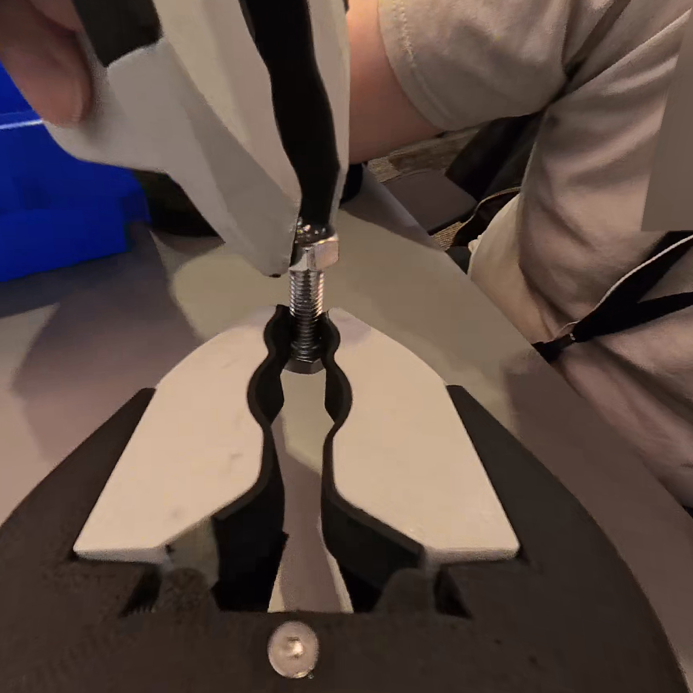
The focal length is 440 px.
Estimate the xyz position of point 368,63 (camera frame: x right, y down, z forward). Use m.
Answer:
(0.012, -0.180, 0.280)

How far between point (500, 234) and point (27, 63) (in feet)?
1.40

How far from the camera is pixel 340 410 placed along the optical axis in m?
0.10

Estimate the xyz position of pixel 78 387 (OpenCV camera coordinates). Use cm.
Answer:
(-14.9, 2.2, 23.0)

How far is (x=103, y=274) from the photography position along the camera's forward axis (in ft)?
0.90

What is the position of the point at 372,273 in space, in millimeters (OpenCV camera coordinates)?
(16, -54, 322)

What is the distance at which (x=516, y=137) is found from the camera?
677 millimetres

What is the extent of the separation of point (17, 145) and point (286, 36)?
0.17 metres

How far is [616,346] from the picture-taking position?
0.33 metres

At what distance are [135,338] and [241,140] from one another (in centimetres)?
20.6

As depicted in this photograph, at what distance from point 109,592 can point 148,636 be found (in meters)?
0.01

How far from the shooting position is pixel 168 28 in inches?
2.58

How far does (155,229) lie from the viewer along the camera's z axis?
11.99 inches

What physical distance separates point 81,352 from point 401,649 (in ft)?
0.82

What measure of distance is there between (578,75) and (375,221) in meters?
0.15

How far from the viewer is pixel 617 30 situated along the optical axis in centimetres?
23.6

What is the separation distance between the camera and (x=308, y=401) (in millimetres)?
256

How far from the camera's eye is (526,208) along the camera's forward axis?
0.36 m
